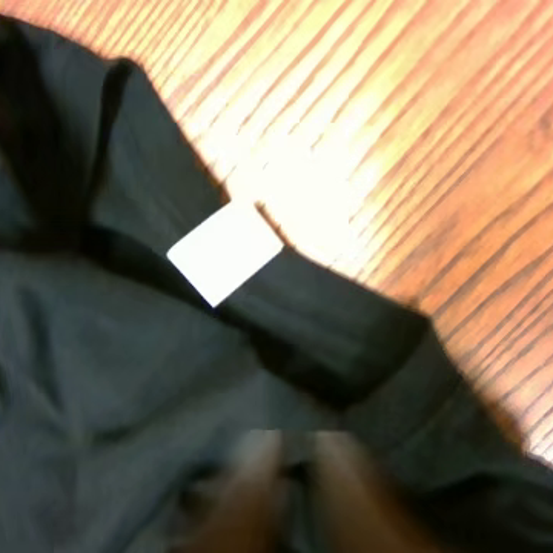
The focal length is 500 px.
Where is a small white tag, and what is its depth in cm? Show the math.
Pixel: (223, 252)
Endpoints: (189, 280), (261, 218)
Size in the image = √((261 - 189)² + (280 - 218)²) = 95 px
Physical size ≈ 3.8 cm
Distance = focal length × physical size / size in the image = 500 × 3.8 / 95 = 20.0 cm
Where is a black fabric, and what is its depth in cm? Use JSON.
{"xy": [39, 390], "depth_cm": 20.4}
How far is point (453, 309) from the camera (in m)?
0.198
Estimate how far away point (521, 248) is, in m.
0.192
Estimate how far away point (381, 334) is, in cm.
19.4
